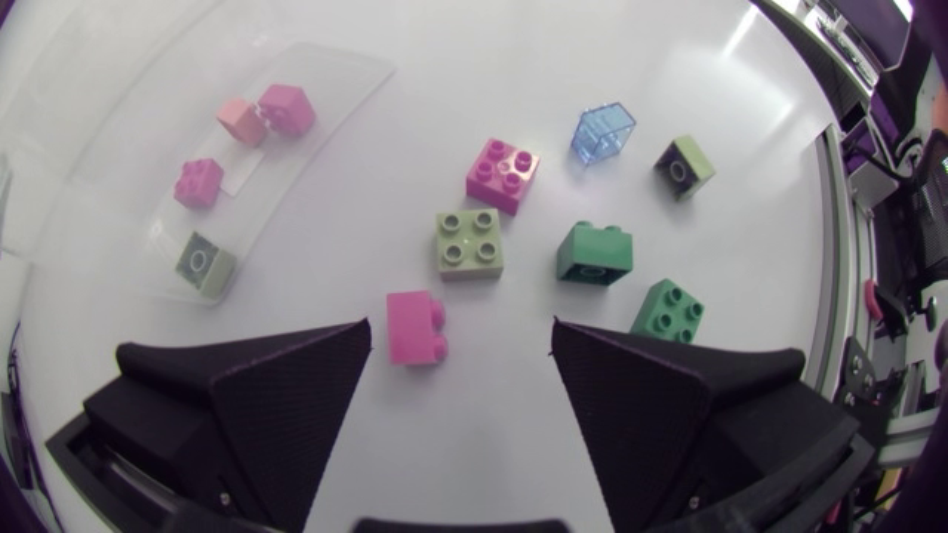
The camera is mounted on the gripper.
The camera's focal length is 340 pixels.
Q: To give the green brick at (x=594, y=253) more sideways clearance from the pink brick at (x=416, y=311), which way should the green brick at (x=594, y=253) be slid in the image, left or right?
A: right
Q: Would shifting the pink brick at (x=416, y=311) a little to the left in the picture bring it closer to the green brick at (x=594, y=253) there?
A: no
